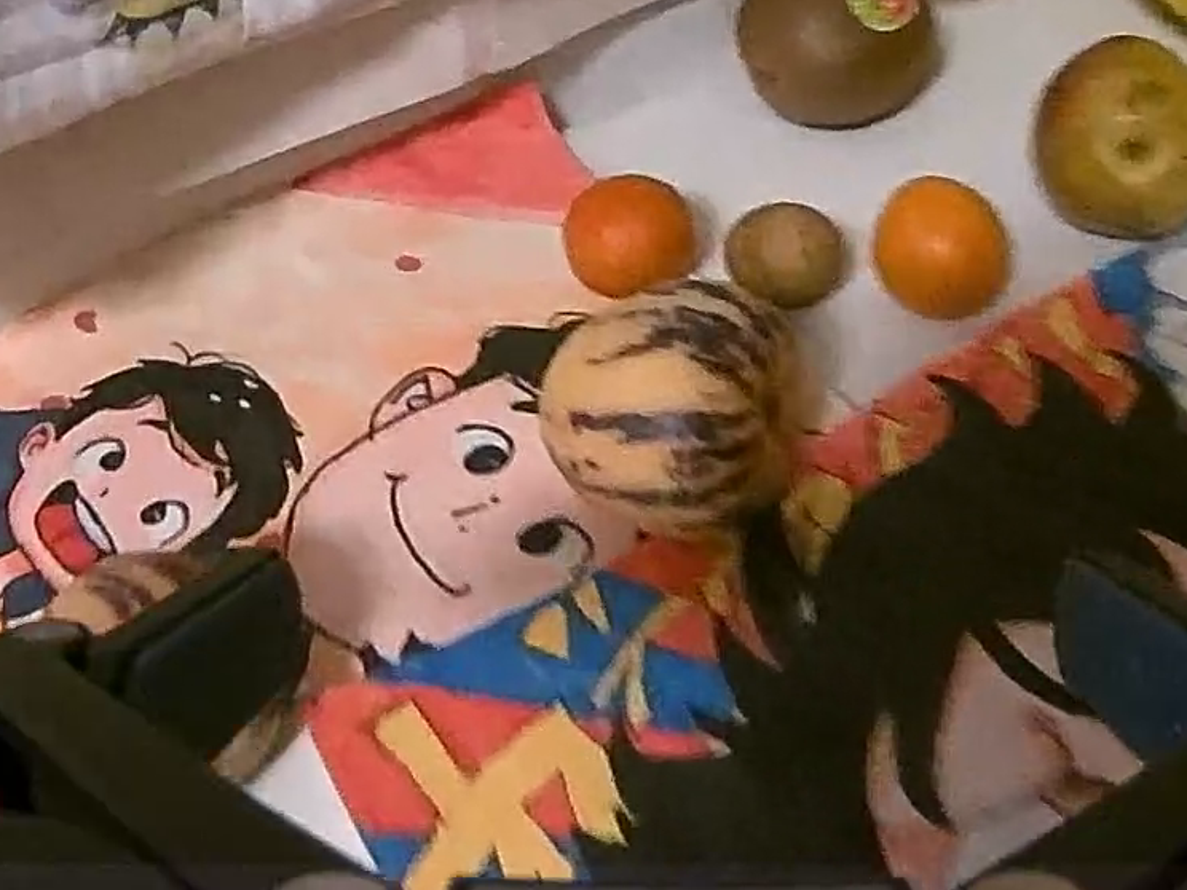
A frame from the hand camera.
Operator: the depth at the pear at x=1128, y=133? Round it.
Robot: Roughly 0.28 meters
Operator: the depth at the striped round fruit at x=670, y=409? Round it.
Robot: Roughly 0.22 meters
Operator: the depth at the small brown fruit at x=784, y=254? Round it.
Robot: Roughly 0.29 meters
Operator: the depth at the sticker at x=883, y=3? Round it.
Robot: Roughly 0.34 meters
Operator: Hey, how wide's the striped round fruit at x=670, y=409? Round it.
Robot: Roughly 0.05 meters
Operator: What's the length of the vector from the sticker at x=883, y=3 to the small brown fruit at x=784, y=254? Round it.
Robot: Roughly 0.09 meters
